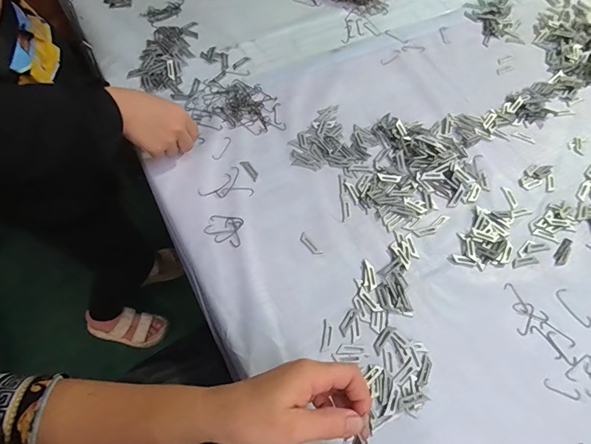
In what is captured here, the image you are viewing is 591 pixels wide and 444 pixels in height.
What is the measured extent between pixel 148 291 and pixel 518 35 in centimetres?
110.9

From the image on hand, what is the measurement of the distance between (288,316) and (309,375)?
0.497 ft

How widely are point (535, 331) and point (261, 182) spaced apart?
37.8 cm

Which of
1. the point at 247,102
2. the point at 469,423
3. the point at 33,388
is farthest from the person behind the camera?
the point at 247,102

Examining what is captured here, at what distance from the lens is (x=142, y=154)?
19.87 inches

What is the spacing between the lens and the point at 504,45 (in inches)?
27.01

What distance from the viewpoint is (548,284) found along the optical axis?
1.598ft

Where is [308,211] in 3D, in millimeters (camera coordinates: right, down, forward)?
(16, -13, 497)

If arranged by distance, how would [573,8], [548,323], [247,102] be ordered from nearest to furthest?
1. [548,323]
2. [247,102]
3. [573,8]

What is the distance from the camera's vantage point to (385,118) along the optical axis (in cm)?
56.7

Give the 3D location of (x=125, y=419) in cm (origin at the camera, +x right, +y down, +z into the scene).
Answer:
(-12.9, 14.9, 27.8)

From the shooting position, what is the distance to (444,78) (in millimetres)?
641

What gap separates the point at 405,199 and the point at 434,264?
0.307 ft

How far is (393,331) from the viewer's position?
0.431 metres

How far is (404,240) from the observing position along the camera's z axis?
49.2 cm

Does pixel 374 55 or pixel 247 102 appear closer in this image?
pixel 247 102

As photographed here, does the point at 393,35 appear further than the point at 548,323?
Yes

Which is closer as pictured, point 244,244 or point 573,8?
point 244,244

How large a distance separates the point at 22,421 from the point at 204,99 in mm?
449

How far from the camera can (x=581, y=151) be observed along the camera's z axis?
23.37 inches

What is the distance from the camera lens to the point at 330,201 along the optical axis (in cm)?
50.8

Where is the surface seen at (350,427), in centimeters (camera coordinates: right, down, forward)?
(4.0, 15.0, 27.8)

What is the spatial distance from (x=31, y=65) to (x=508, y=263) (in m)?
0.634
